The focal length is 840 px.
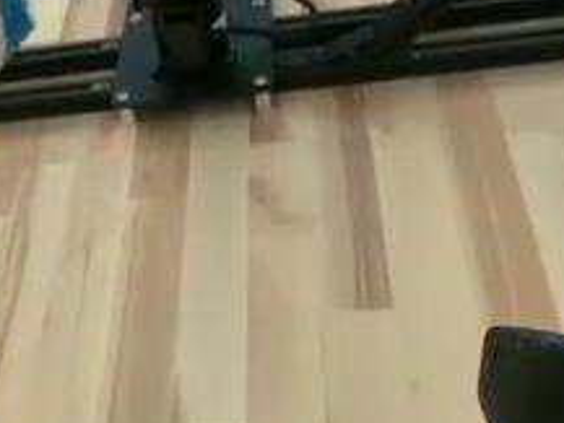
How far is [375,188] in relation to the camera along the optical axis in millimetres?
597

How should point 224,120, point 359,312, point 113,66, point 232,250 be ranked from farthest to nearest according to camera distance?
point 113,66 → point 224,120 → point 232,250 → point 359,312

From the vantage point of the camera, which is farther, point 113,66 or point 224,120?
point 113,66

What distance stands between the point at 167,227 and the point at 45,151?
0.145 meters

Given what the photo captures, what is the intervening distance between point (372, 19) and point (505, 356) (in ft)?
2.014

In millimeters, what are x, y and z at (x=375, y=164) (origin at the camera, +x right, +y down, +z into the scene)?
(63, -33, 614)

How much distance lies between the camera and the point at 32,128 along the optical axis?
2.260 ft

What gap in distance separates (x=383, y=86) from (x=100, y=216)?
0.791ft

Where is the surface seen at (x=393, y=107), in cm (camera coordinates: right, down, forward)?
(8.1, -7.8, 65.5)

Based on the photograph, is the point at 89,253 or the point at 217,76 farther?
the point at 217,76

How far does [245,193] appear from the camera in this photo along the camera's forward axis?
60.7cm

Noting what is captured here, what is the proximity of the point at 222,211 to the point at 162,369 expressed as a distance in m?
0.135

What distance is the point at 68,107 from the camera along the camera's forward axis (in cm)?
69.3

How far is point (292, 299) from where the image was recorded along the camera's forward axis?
536 millimetres

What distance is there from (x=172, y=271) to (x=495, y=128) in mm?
251

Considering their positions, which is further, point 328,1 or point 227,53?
point 328,1

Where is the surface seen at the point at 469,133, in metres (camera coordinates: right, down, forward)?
(0.129, -0.055, 0.625)

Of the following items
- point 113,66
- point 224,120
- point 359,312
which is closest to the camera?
point 359,312

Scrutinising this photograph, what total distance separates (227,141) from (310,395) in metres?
0.234

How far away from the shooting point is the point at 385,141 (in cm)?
62.8

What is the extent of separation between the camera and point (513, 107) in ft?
2.097

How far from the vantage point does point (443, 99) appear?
653mm

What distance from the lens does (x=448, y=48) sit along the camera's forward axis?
0.672 m
